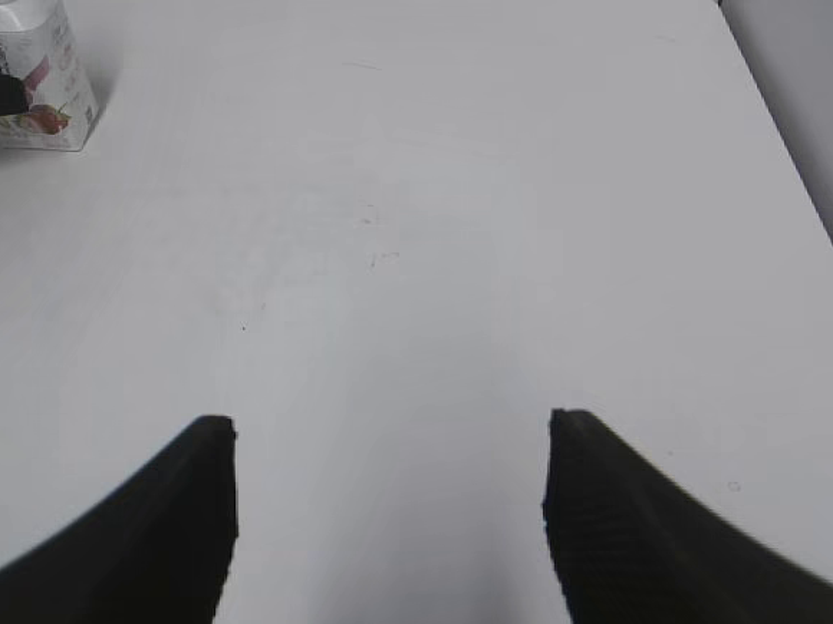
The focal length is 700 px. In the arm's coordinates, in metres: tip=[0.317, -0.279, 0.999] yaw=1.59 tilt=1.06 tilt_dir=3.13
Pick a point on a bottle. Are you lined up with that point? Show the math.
Bottle: at (39, 81)
Going straight down, the gripper lands: below the picture
Gap right in the picture ≈ -0.213 m
Gap up in the picture ≈ 0.350 m
Picture right, in the arm's axes = (cos(yaw), sin(yaw)) = (cos(1.59), sin(1.59)) = (-0.019, 1.000)
Picture up, in the arm's axes = (-sin(yaw), cos(yaw)) = (-1.000, -0.019)
Move = gap right × picture right + gap up × picture up = -0.213 × (-0.019, 1.000) + 0.350 × (-1.000, -0.019) = (-0.346, -0.220) m
Goal = tip + move = (0.317, -0.279) + (-0.346, -0.220) = (-0.029, -0.499) m
Length of the move = √((-0.346)² + (-0.220)²) = 0.410 m
Lined up (within 0.02 m)? 0.410 ≥ 0.02, so no
